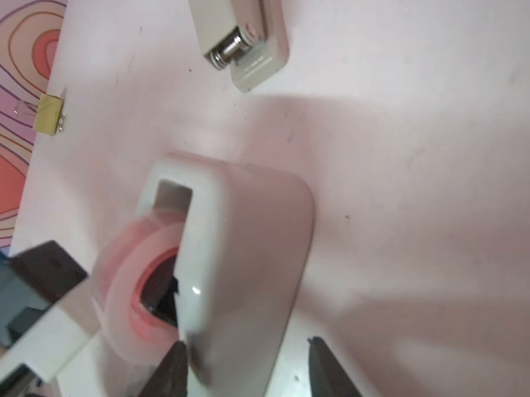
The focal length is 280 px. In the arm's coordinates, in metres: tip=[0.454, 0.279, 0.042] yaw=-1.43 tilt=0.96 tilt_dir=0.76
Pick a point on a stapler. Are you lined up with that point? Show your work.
Stapler: pixel (237, 18)
Where the gripper would land if it went straight down: (298, 341)
Error right in the image ≈ -0.003 m
Error up in the image ≈ 0.125 m
Image right, in the arm's axes = (cos(yaw), sin(yaw)) = (cos(-1.43), sin(-1.43)) = (0.140, -0.990)
Image up, in the arm's axes = (-sin(yaw), cos(yaw)) = (0.990, 0.140)
Move = error right * image right + error up * image up = -0.003 * (0.140, -0.990) + 0.125 * (0.990, 0.140) = (0.123, 0.020) m
Target = tip + move = (0.454, 0.279) + (0.123, 0.020) = (0.577, 0.299) m
Length of the move = sqrt(0.123^2 + 0.020^2) = 0.125 m
Lined up (within 0.02 m)? 0.125 >= 0.02, so no
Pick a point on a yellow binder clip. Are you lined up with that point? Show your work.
Yellow binder clip: pixel (51, 113)
Where the gripper would land if it went straight down: (298, 341)
Error right in the image ≈ -0.385 m
Error up in the image ≈ 0.229 m
Image right, in the arm's axes = (cos(yaw), sin(yaw)) = (cos(-1.43), sin(-1.43)) = (0.140, -0.990)
Image up, in the arm's axes = (-sin(yaw), cos(yaw)) = (0.990, 0.140)
Move = error right * image right + error up * image up = -0.385 * (0.140, -0.990) + 0.229 * (0.990, 0.140) = (0.173, 0.413) m
Target = tip + move = (0.454, 0.279) + (0.173, 0.413) = (0.627, 0.692) m
Length of the move = sqrt(0.173^2 + 0.413^2) = 0.448 m
Lined up (within 0.02 m)? 0.448 >= 0.02, so no
